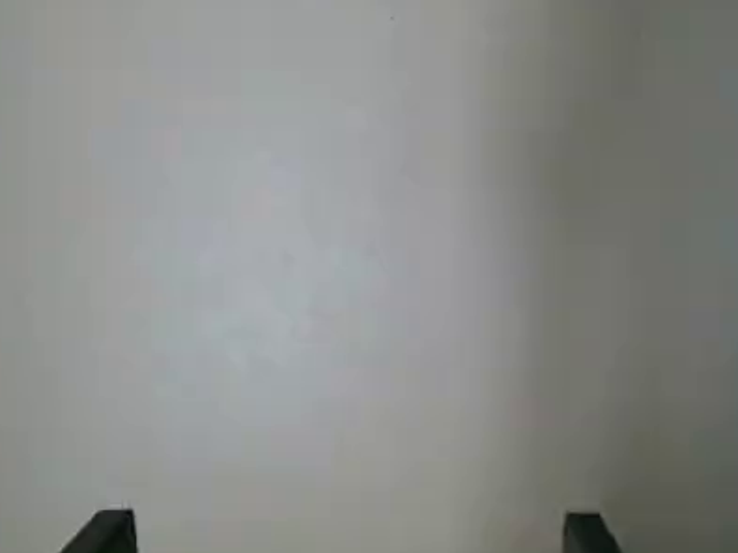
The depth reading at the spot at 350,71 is 21.4 inches.
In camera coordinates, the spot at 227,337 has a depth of 23.5 inches.
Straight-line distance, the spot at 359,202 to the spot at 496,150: 4.4 inches.
